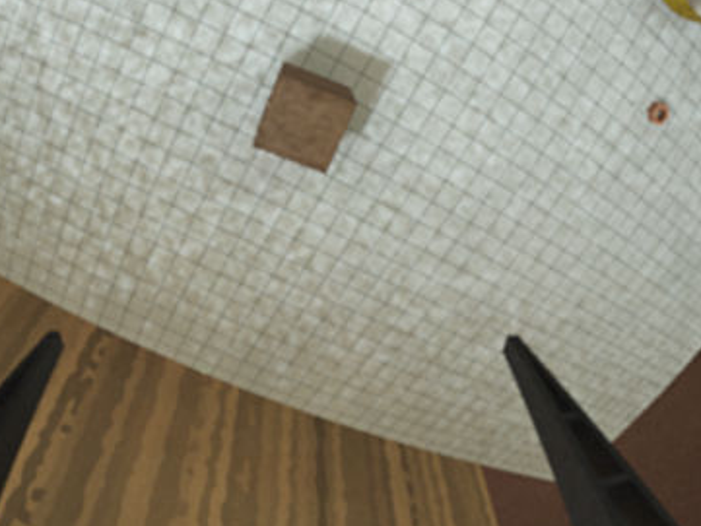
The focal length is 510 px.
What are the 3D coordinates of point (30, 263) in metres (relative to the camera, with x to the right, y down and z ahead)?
(-0.207, 0.006, 0.288)

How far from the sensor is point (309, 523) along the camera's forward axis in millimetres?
415

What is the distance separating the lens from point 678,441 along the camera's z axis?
1.861m

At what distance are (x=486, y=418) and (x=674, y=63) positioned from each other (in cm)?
29.1

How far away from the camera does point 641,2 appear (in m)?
0.237

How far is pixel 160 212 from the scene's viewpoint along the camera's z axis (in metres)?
0.277

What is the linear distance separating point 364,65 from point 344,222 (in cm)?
9.0

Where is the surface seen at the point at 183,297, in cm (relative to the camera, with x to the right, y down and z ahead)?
(-10.4, 2.3, 30.9)

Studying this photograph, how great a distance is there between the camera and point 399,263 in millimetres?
308

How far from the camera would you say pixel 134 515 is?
1.080ft

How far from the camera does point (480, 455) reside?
16.52 inches

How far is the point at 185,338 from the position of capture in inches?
12.84
